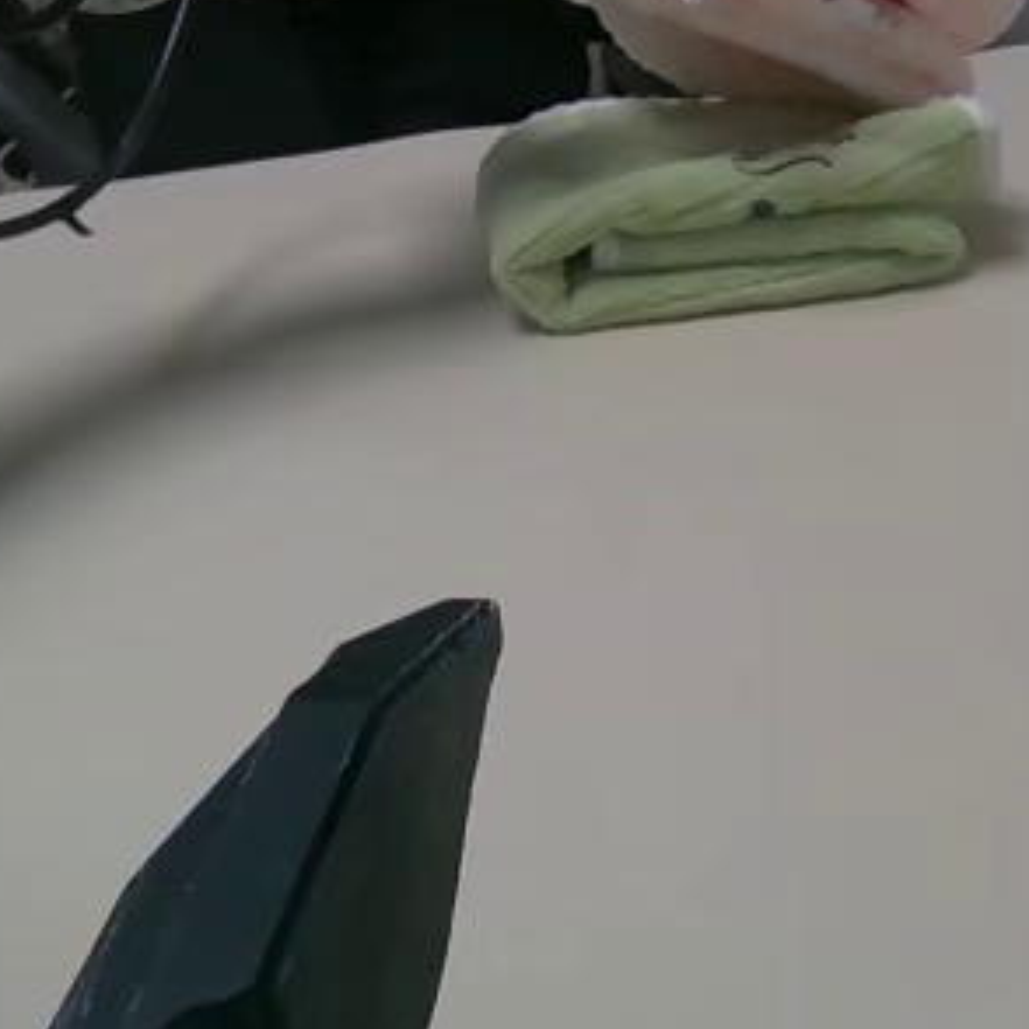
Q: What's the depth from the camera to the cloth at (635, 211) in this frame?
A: Maybe 18.7 in.
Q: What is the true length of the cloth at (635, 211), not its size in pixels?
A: close to 7.2 in
